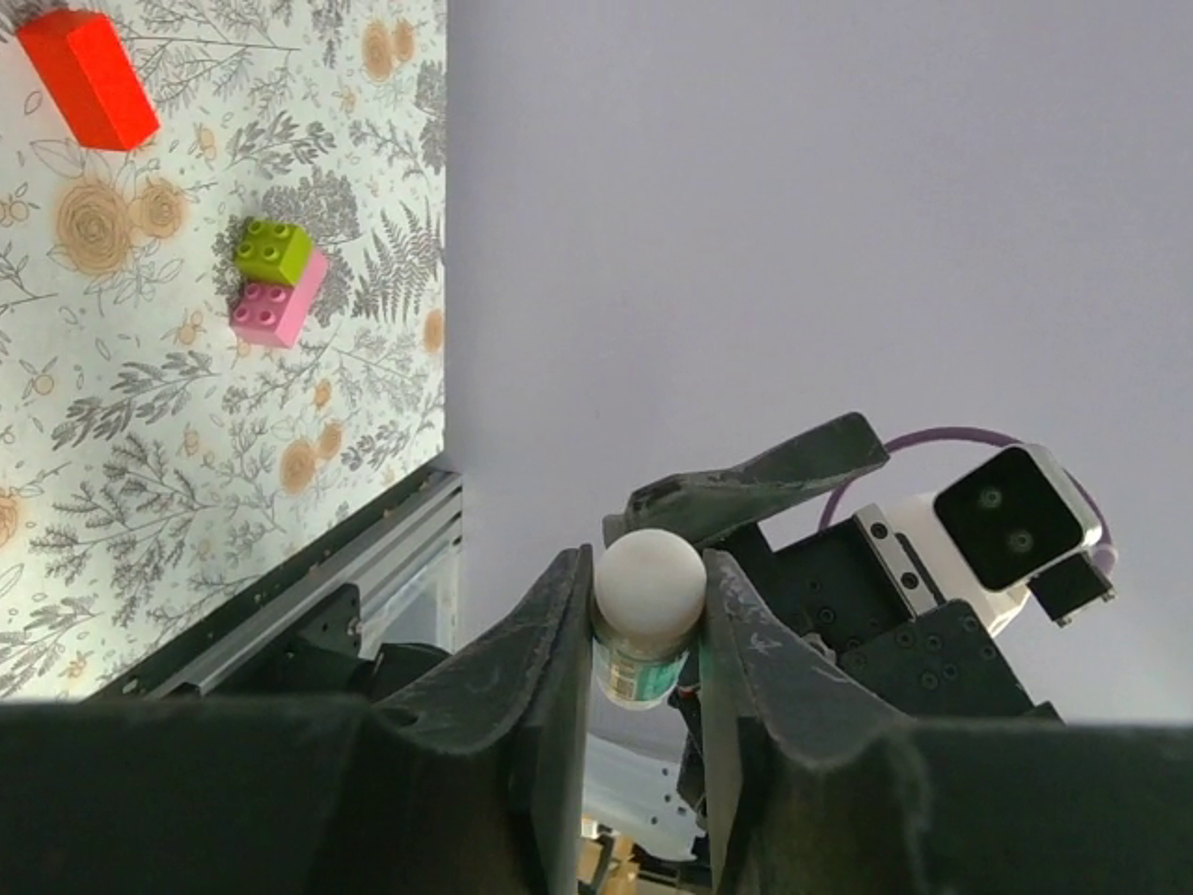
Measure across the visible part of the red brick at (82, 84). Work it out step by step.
True span ≈ 3.5 cm
Edges: (54, 100), (127, 59)
Apparent span = √((127 - 54)² + (100 - 59)²) = 84 px
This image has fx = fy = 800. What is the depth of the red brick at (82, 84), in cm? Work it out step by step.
Distance = focal length × true span / apparent span = 800 × 3.5 / 84 = 33.3 cm
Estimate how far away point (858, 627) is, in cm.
27.8
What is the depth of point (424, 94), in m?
0.653
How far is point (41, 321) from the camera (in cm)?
35.5
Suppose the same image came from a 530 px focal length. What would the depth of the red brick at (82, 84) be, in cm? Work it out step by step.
Distance = focal length × true span / apparent span = 530 × 3.5 / 84 = 22.1 cm
